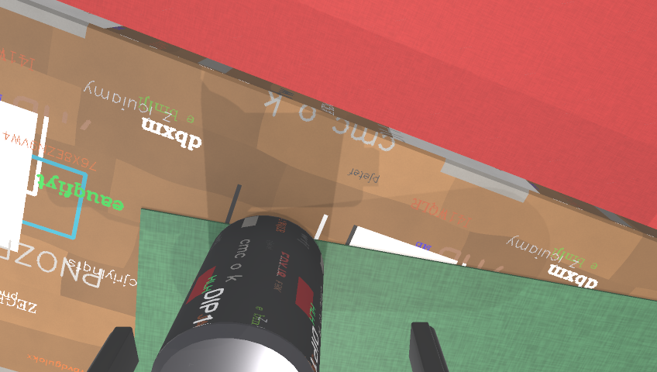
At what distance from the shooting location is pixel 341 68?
43.38 inches

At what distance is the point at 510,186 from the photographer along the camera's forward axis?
0.929 ft

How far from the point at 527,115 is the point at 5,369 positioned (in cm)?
111.5

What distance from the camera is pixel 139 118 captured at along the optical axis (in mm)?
270

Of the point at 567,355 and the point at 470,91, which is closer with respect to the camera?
the point at 567,355

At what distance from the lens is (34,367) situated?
0.342 meters

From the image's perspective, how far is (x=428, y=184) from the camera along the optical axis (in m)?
0.283

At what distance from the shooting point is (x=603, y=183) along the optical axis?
1201mm

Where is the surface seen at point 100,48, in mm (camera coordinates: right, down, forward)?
(-125, -75, 256)

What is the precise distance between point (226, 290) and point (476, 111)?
1033 millimetres

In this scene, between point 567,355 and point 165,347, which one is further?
point 567,355

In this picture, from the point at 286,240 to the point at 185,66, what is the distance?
0.367 ft

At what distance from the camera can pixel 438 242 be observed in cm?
29.8

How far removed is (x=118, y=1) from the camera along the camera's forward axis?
3.457 ft

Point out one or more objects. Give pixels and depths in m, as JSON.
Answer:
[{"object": "can", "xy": [251, 304], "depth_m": 0.205}]

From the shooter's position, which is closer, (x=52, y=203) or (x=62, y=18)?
(x=62, y=18)

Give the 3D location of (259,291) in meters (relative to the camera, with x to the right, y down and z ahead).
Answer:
(-0.031, 0.048, 0.215)

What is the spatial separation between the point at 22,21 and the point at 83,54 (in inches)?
1.34
